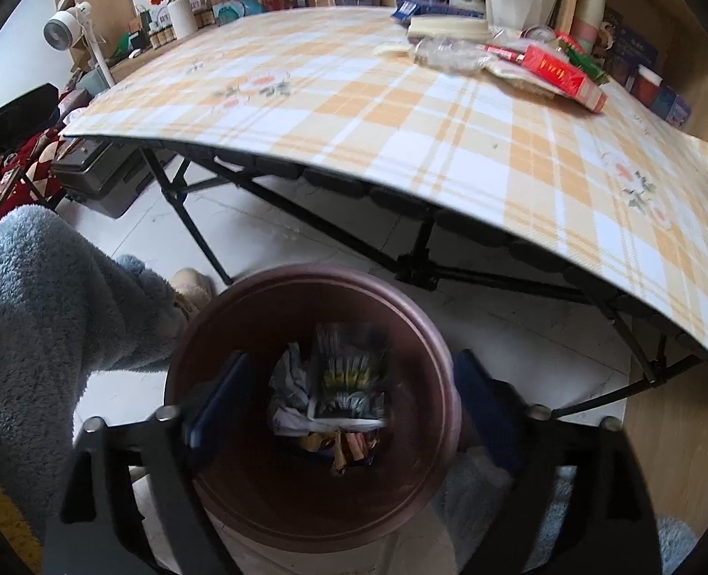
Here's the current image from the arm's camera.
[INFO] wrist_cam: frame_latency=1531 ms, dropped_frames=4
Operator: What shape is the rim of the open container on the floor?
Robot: Its rim is round.
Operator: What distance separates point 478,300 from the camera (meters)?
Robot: The camera is 0.619 m from point 478,300.
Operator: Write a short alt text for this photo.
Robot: A gripper reaches over a brown bin with some rubbish in it, beside a folding table with a checked cloth and a person in fuzzy grey-blue trousers.
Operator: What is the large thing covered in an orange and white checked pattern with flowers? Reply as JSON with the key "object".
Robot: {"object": "table"}
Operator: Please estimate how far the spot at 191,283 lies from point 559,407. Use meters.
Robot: 0.878 m or so.
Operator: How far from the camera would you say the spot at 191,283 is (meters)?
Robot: About 0.579 m.
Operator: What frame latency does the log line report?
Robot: 1531 ms
